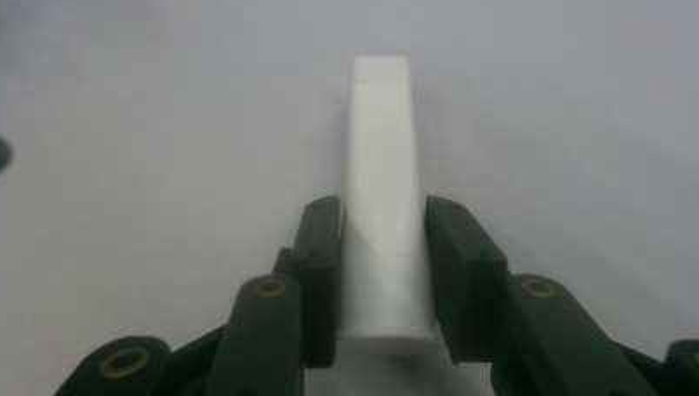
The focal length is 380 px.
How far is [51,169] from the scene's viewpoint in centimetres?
13.4

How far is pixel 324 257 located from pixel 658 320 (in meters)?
0.100

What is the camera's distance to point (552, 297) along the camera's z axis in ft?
0.201

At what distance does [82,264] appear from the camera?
0.118m

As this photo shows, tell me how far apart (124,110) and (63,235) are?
0.051 metres

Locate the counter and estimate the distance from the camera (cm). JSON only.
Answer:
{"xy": [153, 124], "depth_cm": 14.0}

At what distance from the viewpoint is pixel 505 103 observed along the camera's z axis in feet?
0.448

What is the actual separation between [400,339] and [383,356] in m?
0.039

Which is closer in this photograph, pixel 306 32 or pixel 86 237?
pixel 86 237

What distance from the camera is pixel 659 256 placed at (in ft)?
0.364

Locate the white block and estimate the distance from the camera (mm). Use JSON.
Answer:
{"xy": [379, 167], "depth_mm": 85}

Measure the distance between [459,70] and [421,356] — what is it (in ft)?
0.339

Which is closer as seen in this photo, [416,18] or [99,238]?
[99,238]

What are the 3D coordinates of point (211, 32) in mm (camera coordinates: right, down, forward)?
(-58, -70, 159)

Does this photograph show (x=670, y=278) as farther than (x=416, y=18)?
No

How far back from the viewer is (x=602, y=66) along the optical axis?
0.464 ft

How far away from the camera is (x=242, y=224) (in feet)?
0.397

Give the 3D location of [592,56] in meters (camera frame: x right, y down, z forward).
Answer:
(0.092, -0.054, 0.144)

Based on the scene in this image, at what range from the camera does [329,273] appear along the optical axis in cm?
6.5
